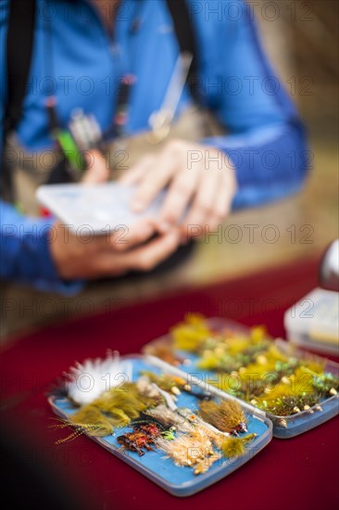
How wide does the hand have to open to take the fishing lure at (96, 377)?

0.026 meters

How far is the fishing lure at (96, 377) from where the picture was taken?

0.575 meters

